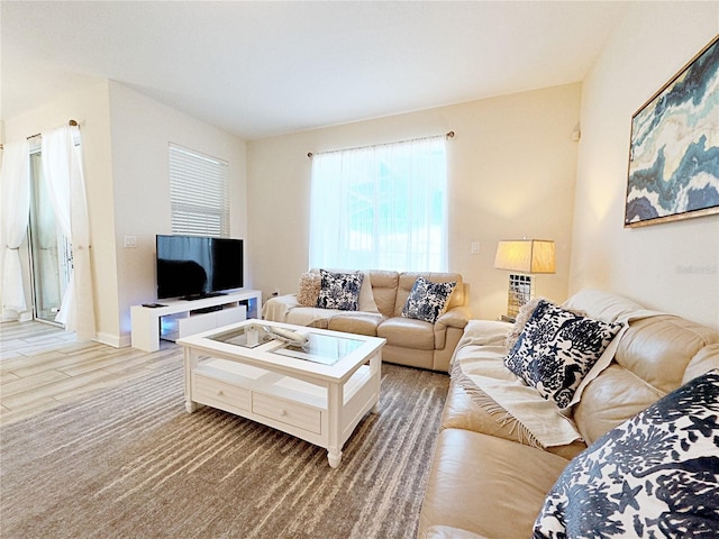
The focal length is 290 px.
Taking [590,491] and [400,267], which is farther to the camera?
[400,267]

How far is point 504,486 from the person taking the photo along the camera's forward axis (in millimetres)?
869

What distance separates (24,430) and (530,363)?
2783 mm

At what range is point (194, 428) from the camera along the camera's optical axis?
1723 mm

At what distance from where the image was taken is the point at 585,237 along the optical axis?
247 cm

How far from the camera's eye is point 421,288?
9.55ft

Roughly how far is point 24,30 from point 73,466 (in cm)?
303

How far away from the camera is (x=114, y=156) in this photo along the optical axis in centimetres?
287

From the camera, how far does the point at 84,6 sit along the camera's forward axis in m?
1.92

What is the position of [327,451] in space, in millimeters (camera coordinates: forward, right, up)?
(1528, -167, -954)

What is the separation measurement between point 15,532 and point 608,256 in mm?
3331

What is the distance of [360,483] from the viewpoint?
135 cm

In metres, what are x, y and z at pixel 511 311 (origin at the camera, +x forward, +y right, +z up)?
(2.71, 1.41, -0.39)

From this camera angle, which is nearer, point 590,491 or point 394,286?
point 590,491

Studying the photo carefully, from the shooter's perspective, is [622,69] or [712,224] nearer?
[712,224]

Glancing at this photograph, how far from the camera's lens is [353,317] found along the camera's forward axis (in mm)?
2818

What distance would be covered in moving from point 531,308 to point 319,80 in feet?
8.64

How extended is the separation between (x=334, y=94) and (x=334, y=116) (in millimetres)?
500

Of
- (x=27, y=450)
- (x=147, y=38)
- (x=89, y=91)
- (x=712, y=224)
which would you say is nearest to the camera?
(x=712, y=224)

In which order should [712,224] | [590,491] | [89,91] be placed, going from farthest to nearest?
[89,91]
[712,224]
[590,491]

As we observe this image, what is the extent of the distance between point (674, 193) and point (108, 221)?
168 inches

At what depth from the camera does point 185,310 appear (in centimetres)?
319

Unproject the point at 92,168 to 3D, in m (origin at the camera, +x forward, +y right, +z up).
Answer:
(2.99, -2.73, 1.03)
